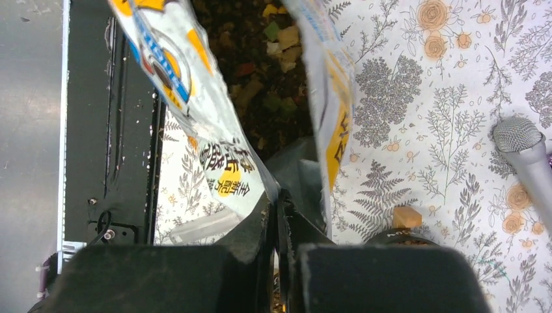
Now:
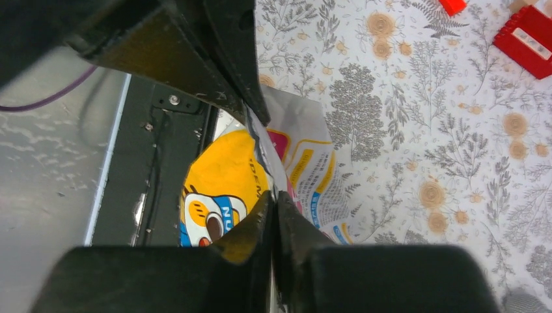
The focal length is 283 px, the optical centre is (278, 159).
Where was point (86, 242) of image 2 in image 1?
[64, 70]
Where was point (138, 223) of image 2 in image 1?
[112, 50]
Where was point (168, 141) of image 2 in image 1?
out of view
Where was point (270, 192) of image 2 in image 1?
on the gripper
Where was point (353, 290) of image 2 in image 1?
on the gripper
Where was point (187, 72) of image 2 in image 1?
moved
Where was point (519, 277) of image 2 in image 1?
[515, 106]
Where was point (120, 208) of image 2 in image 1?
[91, 34]
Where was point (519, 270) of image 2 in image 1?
[516, 98]
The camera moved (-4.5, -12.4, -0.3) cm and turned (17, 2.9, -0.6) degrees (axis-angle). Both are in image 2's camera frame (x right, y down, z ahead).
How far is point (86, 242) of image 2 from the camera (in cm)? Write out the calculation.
Match in image 1: (64, 70)
Lens distortion: small
With the camera's turn undone = (64, 70) rotated by (-17, -2.9, 0.6) degrees = (52, 153)
Parallax in y = 153 - 242 = -89 px
Pixels from centre = 153 - 159 = -6 px
Depth = (focal length * move down - pixels from centre * move ahead) / parallax = (283 * (-12.4) - (-6) * (-0.3)) / (-89) = (-3509.2 - 1.8) / (-89) = -3511 / (-89) = 39.4 cm
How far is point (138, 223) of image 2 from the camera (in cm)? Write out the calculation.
Match in image 1: (112, 50)
Lens distortion: small
With the camera's turn undone = (112, 50) rotated by (-17, -2.9, 0.6) degrees = (105, 135)
Parallax in y = 135 - 223 = -88 px
Pixels from centre = 135 - 159 = -24 px
Depth = (focal length * move down - pixels from centre * move ahead) / parallax = (283 * (-12.4) - (-24) * (-0.3)) / (-88) = (-3509.2 - 7.2) / (-88) = -3516.4 / (-88) = 40.0 cm
